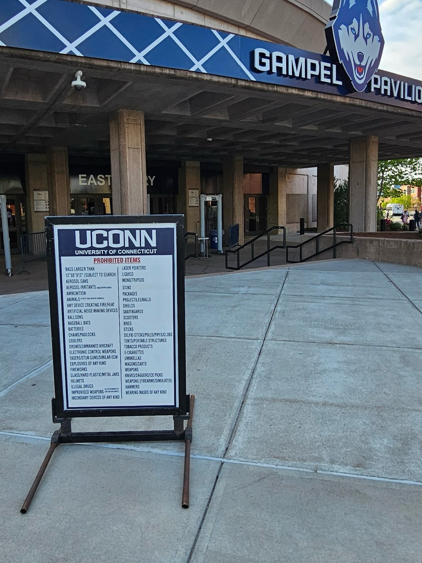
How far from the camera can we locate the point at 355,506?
2.68 metres

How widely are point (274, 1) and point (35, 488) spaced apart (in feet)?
51.9

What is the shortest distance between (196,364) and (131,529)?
2537 millimetres

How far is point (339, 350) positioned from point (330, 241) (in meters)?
10.5

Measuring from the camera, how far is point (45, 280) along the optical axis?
12.5 metres

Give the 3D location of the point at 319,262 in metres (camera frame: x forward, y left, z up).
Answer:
(13.28, -3.19, 0.57)

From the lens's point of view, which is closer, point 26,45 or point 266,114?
point 26,45

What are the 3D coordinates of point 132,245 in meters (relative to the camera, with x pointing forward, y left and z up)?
(3.02, 0.53, 0.25)

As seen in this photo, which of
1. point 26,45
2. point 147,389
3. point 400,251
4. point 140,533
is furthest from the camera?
point 400,251

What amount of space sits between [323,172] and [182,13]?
1970cm

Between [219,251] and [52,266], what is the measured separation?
16.7 metres

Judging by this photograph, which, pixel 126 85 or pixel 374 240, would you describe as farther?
pixel 374 240

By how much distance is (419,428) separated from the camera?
11.7 feet

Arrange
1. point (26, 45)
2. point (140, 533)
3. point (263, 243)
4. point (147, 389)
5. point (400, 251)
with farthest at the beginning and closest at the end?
point (263, 243)
point (400, 251)
point (26, 45)
point (147, 389)
point (140, 533)

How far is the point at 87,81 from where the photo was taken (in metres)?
10.5

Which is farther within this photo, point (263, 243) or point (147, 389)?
point (263, 243)

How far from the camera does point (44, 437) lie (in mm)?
3453

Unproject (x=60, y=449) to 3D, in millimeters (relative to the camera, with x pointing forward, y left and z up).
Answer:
(3290, 1099, -1225)

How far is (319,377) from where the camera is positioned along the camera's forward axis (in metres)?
4.60

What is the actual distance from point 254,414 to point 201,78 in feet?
25.1

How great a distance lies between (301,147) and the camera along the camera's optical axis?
21.1m

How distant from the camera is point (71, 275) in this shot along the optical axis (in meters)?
3.02

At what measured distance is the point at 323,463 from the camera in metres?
3.10
